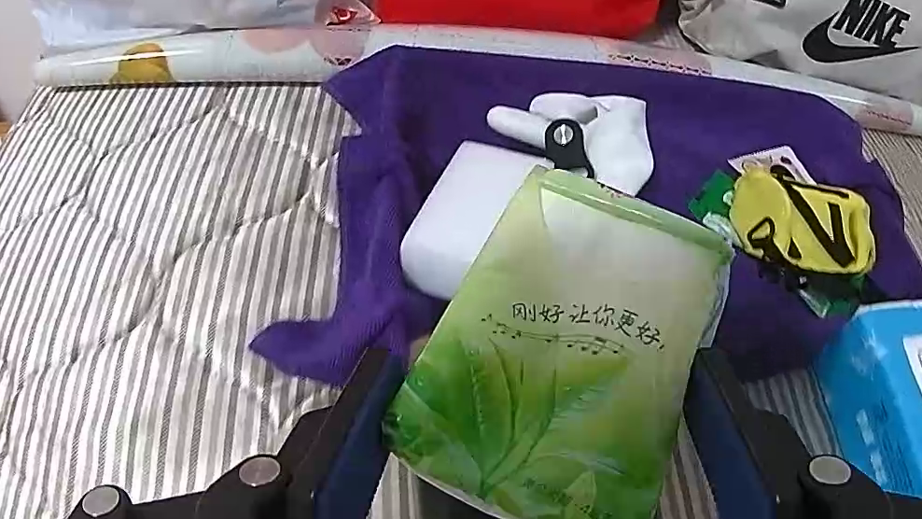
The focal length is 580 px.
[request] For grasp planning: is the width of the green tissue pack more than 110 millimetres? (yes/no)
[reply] no
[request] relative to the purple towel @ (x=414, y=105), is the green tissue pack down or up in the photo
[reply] down
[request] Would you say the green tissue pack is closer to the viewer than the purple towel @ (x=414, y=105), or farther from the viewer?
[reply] closer
